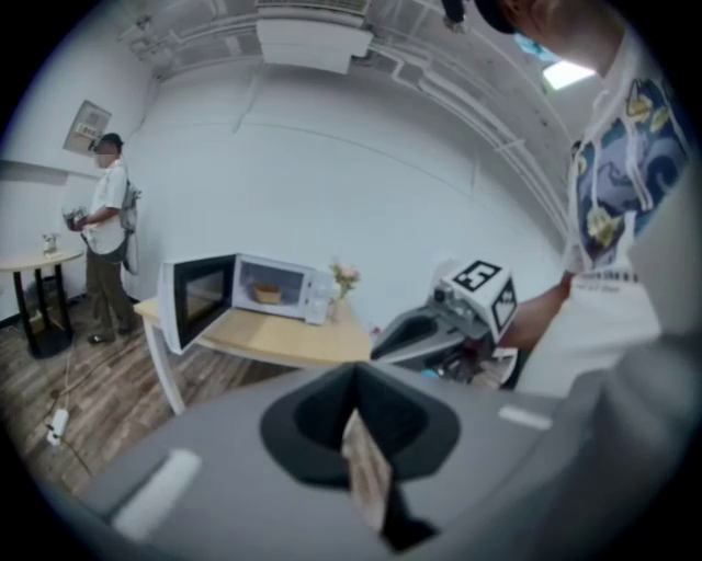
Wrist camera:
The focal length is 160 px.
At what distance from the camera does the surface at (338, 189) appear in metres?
1.32m

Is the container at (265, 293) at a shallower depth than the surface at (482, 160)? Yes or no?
Yes

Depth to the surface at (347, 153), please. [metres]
1.28m

